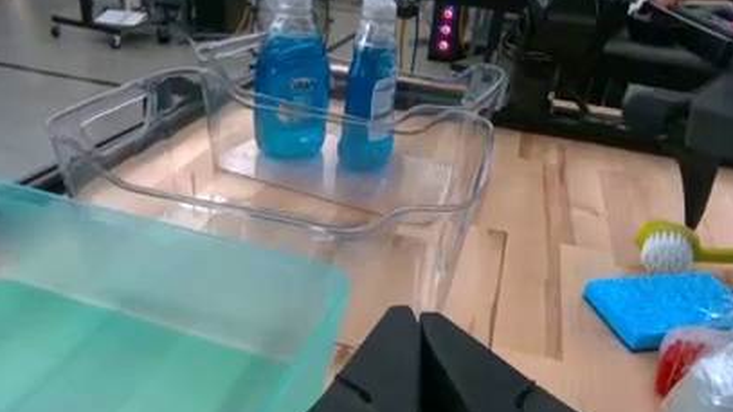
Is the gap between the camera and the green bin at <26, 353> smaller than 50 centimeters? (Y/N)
Y.

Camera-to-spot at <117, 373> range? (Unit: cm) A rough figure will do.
32 centimeters.

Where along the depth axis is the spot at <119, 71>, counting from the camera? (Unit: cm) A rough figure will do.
308 centimeters.

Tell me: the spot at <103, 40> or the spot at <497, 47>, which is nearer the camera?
The spot at <497, 47>.

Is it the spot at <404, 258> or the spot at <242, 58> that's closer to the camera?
The spot at <404, 258>.

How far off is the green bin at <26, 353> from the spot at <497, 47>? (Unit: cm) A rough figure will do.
60 centimeters.

